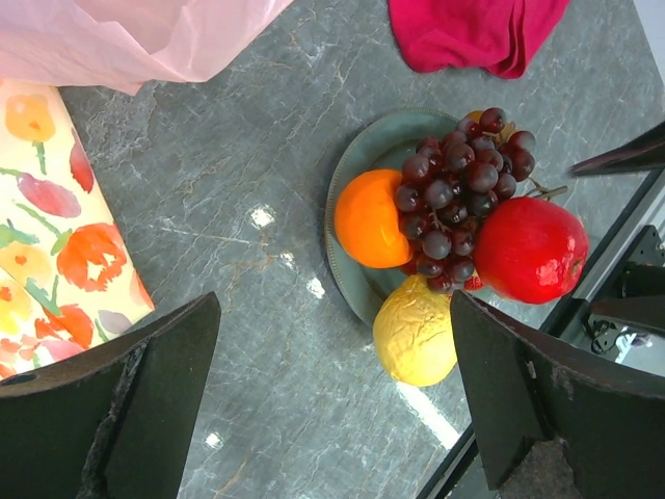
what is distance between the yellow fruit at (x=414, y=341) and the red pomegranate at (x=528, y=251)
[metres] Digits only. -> 0.105
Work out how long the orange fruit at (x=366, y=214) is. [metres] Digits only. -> 0.071
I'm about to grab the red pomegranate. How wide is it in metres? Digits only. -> 0.071
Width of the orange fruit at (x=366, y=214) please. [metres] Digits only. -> 0.048
